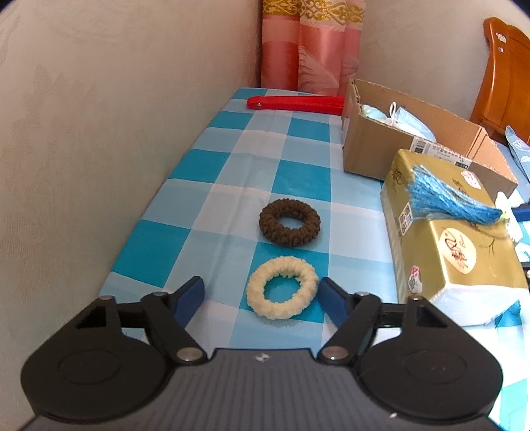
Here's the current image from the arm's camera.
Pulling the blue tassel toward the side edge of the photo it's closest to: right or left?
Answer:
Right
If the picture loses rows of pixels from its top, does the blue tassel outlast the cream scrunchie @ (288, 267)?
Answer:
No
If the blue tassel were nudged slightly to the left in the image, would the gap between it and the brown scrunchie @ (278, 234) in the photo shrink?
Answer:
Yes
